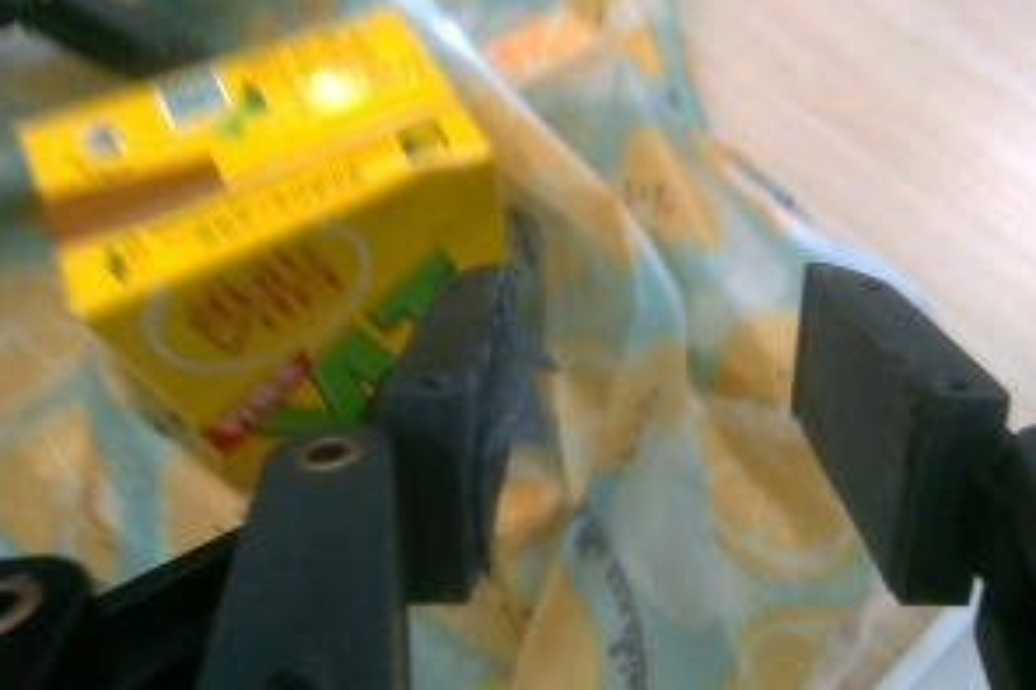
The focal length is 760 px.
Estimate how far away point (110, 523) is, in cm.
18.2
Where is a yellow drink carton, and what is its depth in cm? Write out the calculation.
Pixel: (257, 274)
Edge pixels: (87, 319), (495, 183)
Apparent size = sqrt((495 - 87)^2 + (319 - 183)^2) = 430 px
Real size: about 6.5 cm
Distance = focal length * real size / apparent size = 760 * 6.5 / 430 = 11.5 cm
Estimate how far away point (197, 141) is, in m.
0.126
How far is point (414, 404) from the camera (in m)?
0.071
